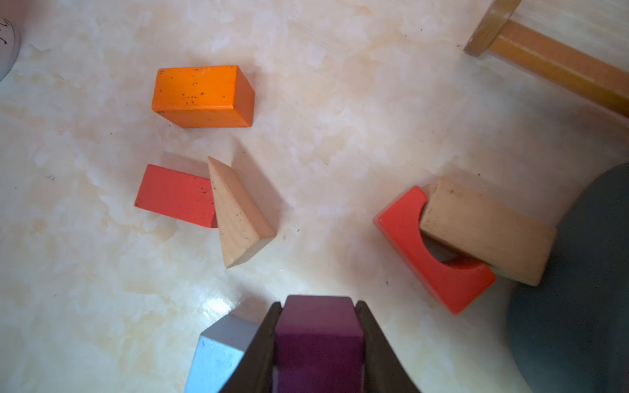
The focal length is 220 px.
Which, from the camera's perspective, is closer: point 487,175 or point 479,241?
point 479,241

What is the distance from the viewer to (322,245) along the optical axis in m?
0.15

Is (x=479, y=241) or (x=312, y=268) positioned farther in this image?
(x=312, y=268)

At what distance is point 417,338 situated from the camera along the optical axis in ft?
0.44

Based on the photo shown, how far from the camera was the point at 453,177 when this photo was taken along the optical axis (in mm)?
146

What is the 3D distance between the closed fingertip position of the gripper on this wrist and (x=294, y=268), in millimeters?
54

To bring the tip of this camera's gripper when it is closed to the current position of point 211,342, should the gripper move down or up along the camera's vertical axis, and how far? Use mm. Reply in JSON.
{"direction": "down", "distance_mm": 26}

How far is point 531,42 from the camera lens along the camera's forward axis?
12.9cm

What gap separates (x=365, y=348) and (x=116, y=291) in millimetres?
184

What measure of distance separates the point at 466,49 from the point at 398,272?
0.15 meters

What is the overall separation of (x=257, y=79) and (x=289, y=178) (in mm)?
80

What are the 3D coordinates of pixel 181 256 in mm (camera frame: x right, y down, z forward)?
(-97, 46, 158)

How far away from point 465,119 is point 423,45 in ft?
0.20

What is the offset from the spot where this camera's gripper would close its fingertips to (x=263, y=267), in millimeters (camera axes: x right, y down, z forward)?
(-36, -1, 55)

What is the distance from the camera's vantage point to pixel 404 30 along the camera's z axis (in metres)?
0.17

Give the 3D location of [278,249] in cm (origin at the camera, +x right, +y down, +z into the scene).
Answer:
(-2.6, 3.8, 15.1)

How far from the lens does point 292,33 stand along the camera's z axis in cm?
17.6

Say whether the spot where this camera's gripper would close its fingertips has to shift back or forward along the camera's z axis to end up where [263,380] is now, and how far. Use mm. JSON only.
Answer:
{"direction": "back", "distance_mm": 31}

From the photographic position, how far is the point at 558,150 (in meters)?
0.14

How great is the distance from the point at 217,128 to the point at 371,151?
0.387 feet

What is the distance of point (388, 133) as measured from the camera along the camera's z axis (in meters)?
0.15

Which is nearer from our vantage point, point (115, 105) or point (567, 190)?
point (567, 190)

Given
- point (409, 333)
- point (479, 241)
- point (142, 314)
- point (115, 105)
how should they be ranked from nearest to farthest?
1. point (479, 241)
2. point (409, 333)
3. point (142, 314)
4. point (115, 105)

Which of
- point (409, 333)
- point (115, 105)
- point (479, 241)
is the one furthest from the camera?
point (115, 105)

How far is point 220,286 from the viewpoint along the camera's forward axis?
0.15m

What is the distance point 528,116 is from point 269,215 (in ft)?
0.61

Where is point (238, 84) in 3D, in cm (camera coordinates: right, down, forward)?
(-5.1, -6.4, 14.5)
